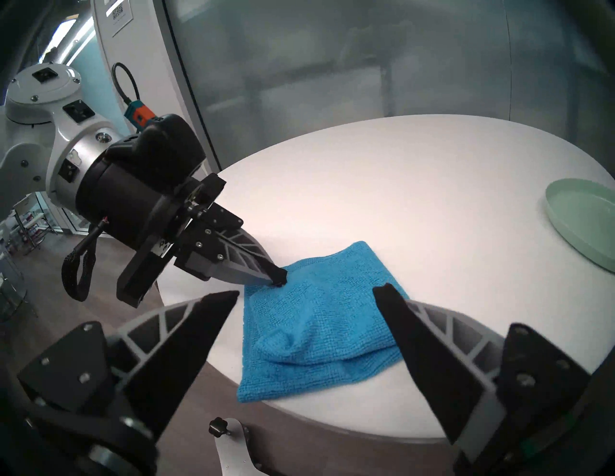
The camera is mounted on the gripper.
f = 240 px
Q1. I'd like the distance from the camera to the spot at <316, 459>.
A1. About 61.5 centimeters.

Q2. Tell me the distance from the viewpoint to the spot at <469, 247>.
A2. That's 22.2 centimeters.

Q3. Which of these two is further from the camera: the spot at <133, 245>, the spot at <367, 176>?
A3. It would be the spot at <367, 176>.

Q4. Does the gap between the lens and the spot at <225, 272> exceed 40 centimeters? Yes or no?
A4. No

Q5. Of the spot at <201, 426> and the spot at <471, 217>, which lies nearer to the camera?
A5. Should be the spot at <471, 217>.

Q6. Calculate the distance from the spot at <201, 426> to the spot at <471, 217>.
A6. It comes to 107.2 centimeters.

